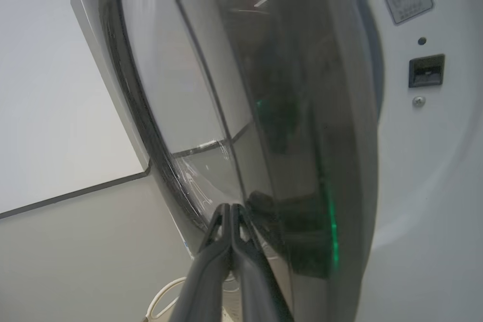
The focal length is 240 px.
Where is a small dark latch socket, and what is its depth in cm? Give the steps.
Pixel: (427, 69)
Edges: (426, 56), (426, 86)
Span in pixels = 86 - 56 = 30 px
Physical span: about 1.9 cm
Distance from the camera = focal length * physical span / span in pixels = 240 * 1.9 / 30 = 15.2 cm
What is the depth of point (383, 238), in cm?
22.2
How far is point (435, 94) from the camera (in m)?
0.157
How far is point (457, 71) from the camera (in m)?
0.142
